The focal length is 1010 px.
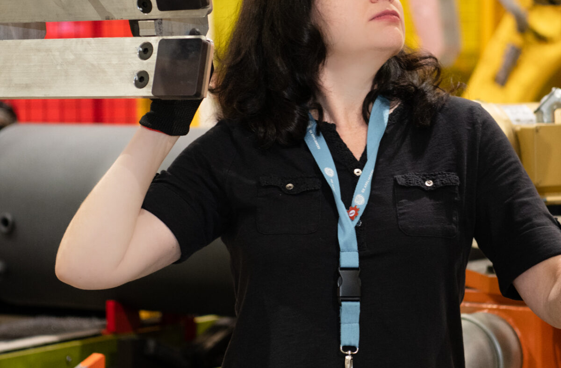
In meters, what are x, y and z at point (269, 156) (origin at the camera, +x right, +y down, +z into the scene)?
(-0.02, -0.04, 1.60)

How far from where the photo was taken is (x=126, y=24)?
1749 millimetres

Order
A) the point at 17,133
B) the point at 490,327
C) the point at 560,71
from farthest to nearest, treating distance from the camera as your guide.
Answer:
the point at 560,71, the point at 17,133, the point at 490,327

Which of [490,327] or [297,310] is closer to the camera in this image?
[297,310]

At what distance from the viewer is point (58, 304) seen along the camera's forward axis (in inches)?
120

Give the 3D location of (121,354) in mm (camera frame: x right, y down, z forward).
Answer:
(-444, 475, 2873)

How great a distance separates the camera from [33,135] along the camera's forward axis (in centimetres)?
308

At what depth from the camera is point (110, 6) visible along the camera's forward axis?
150 cm

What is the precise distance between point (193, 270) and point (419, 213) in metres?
1.24

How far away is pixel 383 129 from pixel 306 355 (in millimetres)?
374

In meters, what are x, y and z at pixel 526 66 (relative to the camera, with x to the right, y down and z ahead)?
(1.27, -0.61, 5.17)

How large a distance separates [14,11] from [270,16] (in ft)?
1.39

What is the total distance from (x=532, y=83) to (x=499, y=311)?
320cm

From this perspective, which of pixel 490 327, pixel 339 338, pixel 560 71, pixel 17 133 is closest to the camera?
pixel 339 338

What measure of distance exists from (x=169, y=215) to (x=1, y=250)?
157cm

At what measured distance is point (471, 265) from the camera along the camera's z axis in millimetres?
2428

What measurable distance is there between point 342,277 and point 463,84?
610mm

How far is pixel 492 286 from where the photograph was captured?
2.29 metres

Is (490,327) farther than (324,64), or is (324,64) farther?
(490,327)

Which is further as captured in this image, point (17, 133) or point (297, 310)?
point (17, 133)

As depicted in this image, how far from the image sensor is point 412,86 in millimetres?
1673

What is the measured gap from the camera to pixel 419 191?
1.57 meters

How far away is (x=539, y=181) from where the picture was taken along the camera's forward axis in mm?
2282
